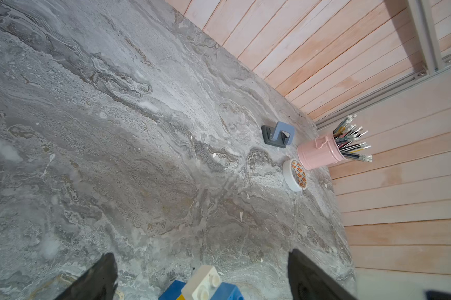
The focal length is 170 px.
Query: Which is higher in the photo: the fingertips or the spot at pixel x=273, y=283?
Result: the fingertips
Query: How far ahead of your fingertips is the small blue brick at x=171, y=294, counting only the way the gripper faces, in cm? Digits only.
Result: 7
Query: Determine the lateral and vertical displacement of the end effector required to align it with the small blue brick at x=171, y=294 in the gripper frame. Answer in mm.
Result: left: 40 / down: 163
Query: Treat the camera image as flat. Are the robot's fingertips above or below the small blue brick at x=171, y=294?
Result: above
